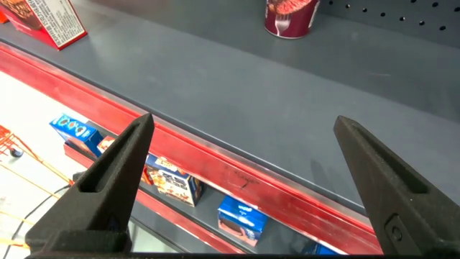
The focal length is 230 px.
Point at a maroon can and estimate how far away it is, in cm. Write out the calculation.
Pixel: (290, 14)
Endpoints: (265, 19), (313, 19)
Size in pixels = 313 - 265 = 48 px
Real size ≈ 6.9 cm
Distance = focal length × real size / size in pixels = 230 × 6.9 / 48 = 33.1 cm
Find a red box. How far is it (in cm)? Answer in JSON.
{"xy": [45, 19], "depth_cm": 29.2}
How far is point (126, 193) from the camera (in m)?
0.089
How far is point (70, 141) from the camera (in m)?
0.670
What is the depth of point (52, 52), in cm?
32.5
